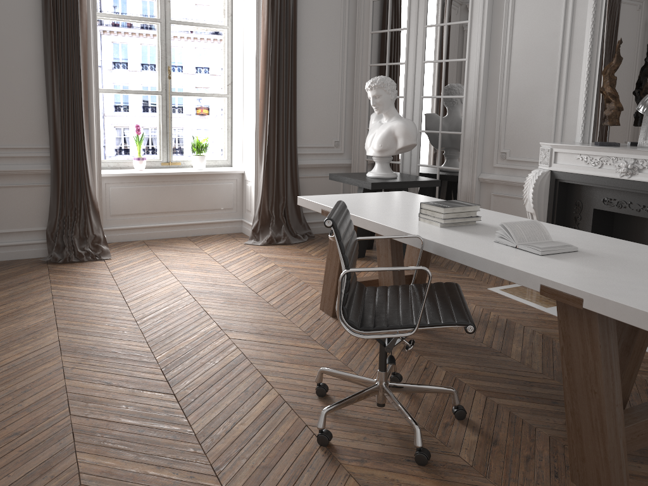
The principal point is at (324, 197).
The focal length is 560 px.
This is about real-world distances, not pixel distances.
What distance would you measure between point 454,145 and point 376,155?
2.61 ft

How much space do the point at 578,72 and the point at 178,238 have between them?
402cm

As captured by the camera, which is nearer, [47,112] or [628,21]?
[628,21]

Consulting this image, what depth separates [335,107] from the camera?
6.11 m

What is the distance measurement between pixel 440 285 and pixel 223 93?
427 cm

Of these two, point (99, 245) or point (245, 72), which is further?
point (245, 72)

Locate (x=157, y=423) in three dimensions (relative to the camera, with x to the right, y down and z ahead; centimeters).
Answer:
(-70, 96, 236)

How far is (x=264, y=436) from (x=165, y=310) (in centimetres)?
165

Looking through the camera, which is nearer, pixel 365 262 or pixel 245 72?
pixel 365 262

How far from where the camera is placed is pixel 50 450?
2157 mm

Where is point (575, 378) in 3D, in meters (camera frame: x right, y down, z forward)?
(0.91, 0.65, 2.02)

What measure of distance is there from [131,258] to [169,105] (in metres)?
1.78

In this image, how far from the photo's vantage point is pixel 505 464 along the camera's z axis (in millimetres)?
2150

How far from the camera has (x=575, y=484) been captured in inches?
80.3

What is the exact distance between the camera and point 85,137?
4857mm

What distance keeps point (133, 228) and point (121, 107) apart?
3461 millimetres

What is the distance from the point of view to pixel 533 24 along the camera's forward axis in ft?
15.3

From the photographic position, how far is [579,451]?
2020mm

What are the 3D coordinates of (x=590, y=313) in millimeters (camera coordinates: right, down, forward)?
(931, 405, 1953)

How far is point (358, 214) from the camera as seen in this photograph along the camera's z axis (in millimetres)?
3195

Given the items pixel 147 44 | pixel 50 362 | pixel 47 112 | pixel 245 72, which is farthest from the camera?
pixel 147 44

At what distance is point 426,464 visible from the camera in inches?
83.4

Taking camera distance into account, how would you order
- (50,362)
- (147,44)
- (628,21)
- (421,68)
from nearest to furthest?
(50,362), (628,21), (421,68), (147,44)
